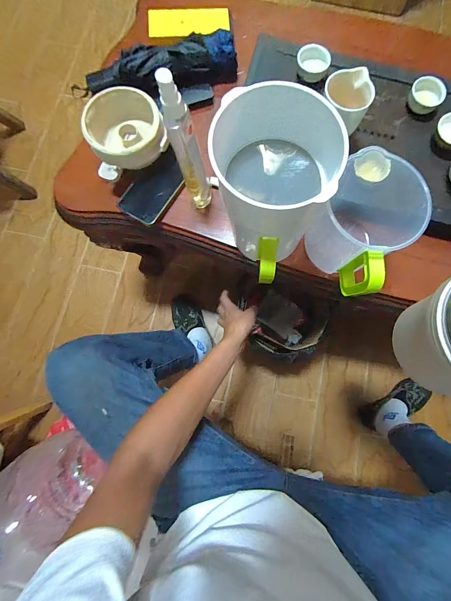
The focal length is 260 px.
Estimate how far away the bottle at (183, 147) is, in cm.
36.9
